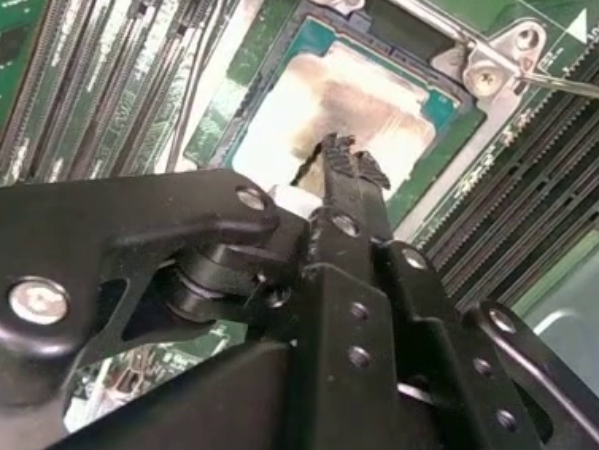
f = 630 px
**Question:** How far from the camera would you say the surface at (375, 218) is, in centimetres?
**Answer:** 14.2 cm

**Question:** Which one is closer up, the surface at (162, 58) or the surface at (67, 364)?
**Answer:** The surface at (67, 364)

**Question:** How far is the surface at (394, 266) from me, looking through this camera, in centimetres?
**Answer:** 12.3 cm

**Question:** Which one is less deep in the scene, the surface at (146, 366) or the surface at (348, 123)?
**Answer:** The surface at (348, 123)

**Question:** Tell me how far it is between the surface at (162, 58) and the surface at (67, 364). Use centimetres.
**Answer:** 10.6 cm

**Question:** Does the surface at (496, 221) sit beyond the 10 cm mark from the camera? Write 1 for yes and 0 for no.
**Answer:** 1

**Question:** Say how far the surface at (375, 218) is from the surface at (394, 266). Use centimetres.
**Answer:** 2.1 cm

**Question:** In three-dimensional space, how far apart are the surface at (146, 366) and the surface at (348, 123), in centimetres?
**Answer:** 11.8 cm

